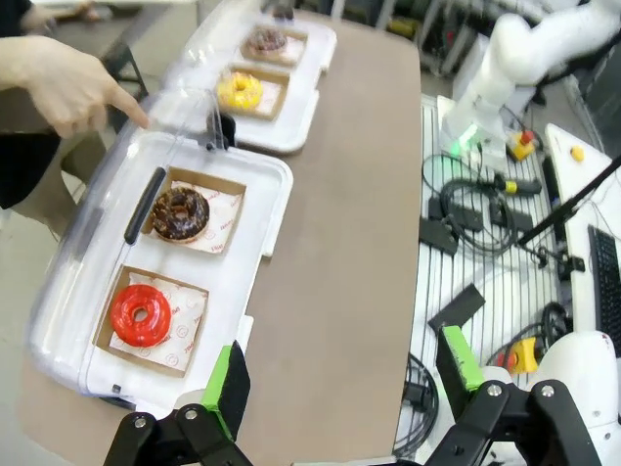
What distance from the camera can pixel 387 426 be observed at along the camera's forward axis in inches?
18.42

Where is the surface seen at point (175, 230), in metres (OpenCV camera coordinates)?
(-0.205, -0.004, 0.513)

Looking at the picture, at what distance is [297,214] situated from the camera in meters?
0.598

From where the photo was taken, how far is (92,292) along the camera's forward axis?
1.034ft

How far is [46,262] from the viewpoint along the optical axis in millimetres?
1292

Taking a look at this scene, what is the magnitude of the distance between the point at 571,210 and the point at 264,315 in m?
0.619

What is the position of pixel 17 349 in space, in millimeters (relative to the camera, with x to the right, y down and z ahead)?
(-1275, 502, 1096)

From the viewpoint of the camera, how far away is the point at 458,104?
0.918 m

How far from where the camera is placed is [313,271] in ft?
1.830

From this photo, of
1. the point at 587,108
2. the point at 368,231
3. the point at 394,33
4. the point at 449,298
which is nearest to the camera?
the point at 368,231

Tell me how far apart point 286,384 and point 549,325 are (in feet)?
2.137

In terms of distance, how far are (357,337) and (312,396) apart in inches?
4.50

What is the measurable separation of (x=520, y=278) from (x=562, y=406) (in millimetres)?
858

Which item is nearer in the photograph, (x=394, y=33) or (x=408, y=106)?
(x=408, y=106)

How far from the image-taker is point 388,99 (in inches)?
30.57

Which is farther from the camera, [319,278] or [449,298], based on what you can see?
[449,298]

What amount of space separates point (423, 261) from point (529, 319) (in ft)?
1.071

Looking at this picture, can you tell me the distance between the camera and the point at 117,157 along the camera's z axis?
40.6 cm

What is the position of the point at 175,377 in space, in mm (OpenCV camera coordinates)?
(-184, 196, 431)

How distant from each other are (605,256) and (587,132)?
8.566 feet

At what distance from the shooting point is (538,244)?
0.835 metres

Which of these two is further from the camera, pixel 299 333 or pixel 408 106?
pixel 408 106

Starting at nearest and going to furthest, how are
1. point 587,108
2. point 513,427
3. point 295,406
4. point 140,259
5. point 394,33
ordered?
1. point 513,427
2. point 295,406
3. point 140,259
4. point 394,33
5. point 587,108
